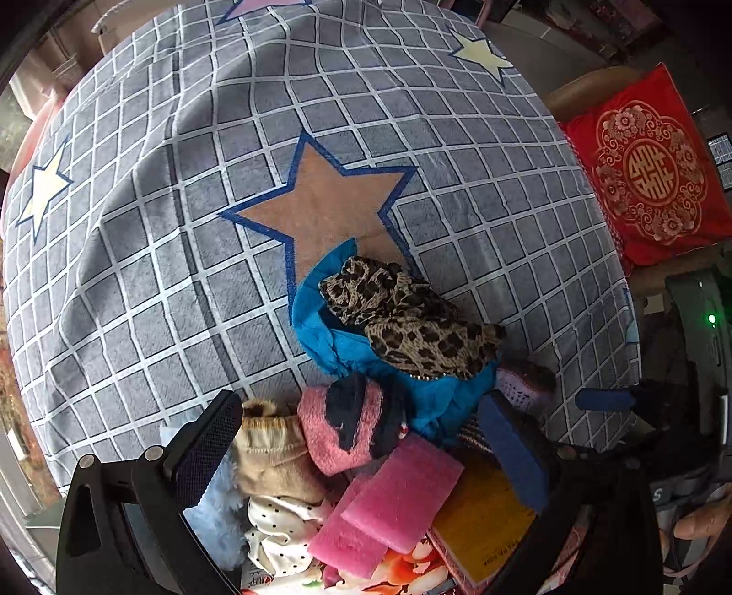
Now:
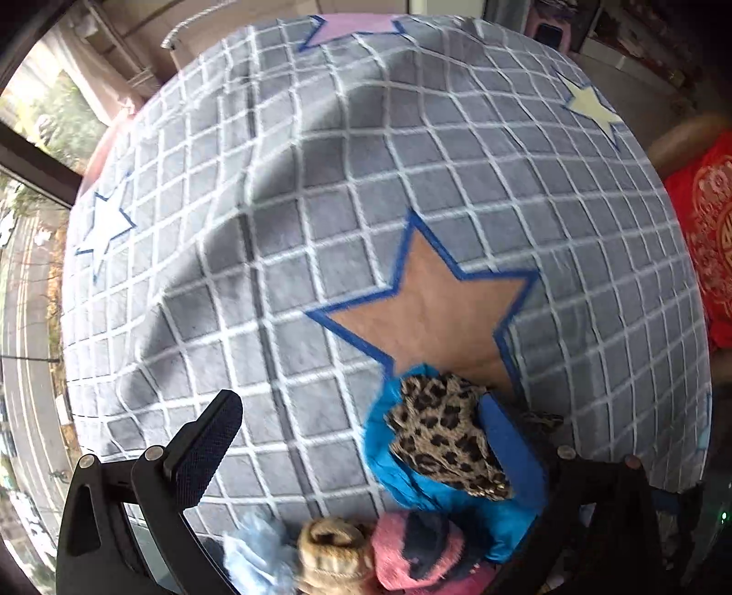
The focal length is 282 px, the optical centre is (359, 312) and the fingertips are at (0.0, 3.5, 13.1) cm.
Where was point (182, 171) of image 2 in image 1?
[115, 128]
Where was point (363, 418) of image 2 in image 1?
[273, 292]
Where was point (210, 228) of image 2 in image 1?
[142, 158]
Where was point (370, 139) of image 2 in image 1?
[272, 84]
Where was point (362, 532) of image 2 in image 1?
[289, 409]
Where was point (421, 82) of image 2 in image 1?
[317, 40]
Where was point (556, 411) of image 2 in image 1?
[451, 277]
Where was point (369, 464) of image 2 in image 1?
[291, 331]
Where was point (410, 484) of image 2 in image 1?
[332, 347]
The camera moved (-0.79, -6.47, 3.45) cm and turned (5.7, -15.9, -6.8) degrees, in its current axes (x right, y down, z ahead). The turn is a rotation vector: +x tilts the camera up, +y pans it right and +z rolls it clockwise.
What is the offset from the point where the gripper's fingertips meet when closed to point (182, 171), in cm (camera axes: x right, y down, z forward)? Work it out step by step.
Match in image 1: (115, 128)
Lens distortion: too large to triangulate
Estimated depth ≈ 20.2 cm
Right of the camera ≈ -16.7 cm
Down from the camera ≈ -13.3 cm
Offset = (right, down, depth) - fingertips = (-16.7, -13.3, 20.2) - (0.0, 3.5, 13.1) = (-16.7, -16.8, 7.1) cm
Between the fingers? no
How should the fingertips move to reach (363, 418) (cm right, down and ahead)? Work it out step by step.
Match in image 1: (273, 292)
Lens distortion: small
Without the rotation = (273, 292) rotated by (-5.7, 15.9, 6.8) degrees = (355, 315)
Shift in y = 315 - 418 = -103 px
Pixels from centre = 315 - 312 = 3 px
Depth = (focal length · move down - pixels from centre · move ahead) / shift = (282 · (-6.47) - 3 · 3.45) / (-103) = (-1824.54 - 10.35) / (-103) = -1834.89 / (-103) = 17.8 cm
Right of the camera ≈ 0.3 cm
Down from the camera ≈ 7.1 cm
Offset = (right, down, depth) - fingertips = (0.3, 7.1, 17.8) - (0.0, 3.5, 13.1) = (0.3, 3.6, 4.7) cm
Between the fingers? no
